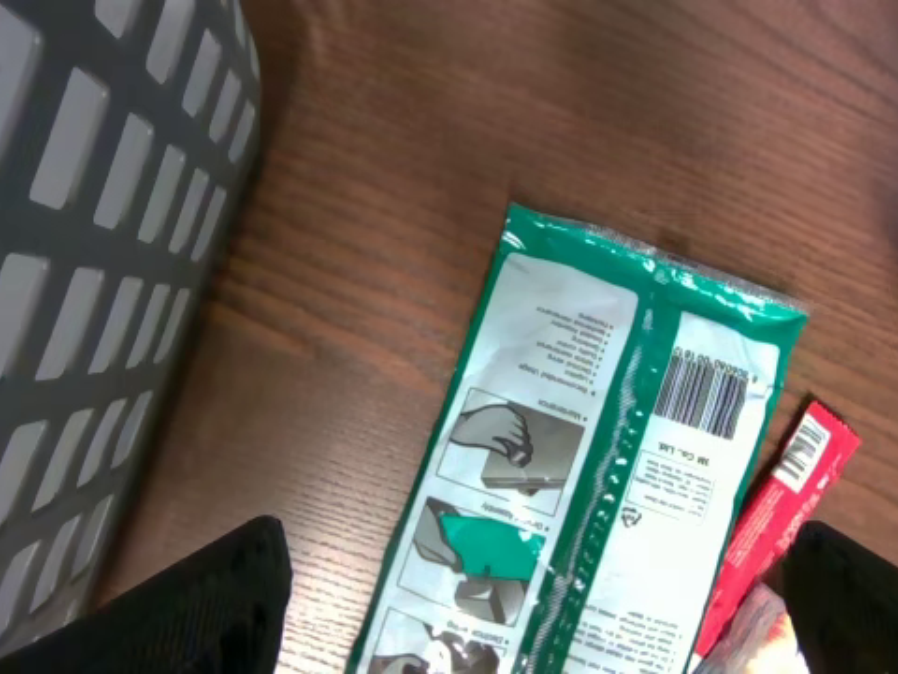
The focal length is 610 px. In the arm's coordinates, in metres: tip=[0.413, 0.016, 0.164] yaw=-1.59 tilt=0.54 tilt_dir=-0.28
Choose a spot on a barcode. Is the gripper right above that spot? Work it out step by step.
Barcode: at (702, 395)
Going straight down, the gripper lands at: (472, 442)
Offset right in the picture ≈ 0.098 m
Offset up in the picture ≈ 0.020 m
Picture right, in the arm's axes = (cos(yaw), sin(yaw)) = (cos(-1.59), sin(-1.59)) = (-0.019, -1.000)
Picture up, in the arm's axes = (-sin(yaw), cos(yaw)) = (1.000, -0.019)
Move = offset right * picture right + offset up * picture up = 0.098 * (-0.019, -1.000) + 0.020 * (1.000, -0.019) = (0.018, -0.098) m
Goal = tip + move = (0.413, 0.016) + (0.018, -0.098) = (0.431, -0.082) m
Length of the move = sqrt(0.018^2 + (-0.098)^2) = 0.100 m
Lined up (within 0.02 m)? 0.100 >= 0.02, so no
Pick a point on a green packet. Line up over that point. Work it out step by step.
Green packet: at (552, 558)
Going straight down, the gripper lands at: (472, 442)
Offset right in the picture ≈ 0.034 m
Offset up in the picture ≈ -0.047 m
Picture right, in the arm's axes = (cos(yaw), sin(yaw)) = (cos(-1.59), sin(-1.59)) = (-0.019, -1.000)
Picture up, in the arm's axes = (-sin(yaw), cos(yaw)) = (1.000, -0.019)
Move = offset right * picture right + offset up * picture up = 0.034 * (-0.019, -1.000) + (-0.047) * (1.000, -0.019) = (-0.048, -0.033) m
Goal = tip + move = (0.413, 0.016) + (-0.048, -0.033) = (0.365, -0.017) m
Length of the move = sqrt((-0.048)^2 + (-0.033)^2) = 0.058 m
Lined up to begin with (within 0.02 m)? 0.058 >= 0.02, so no
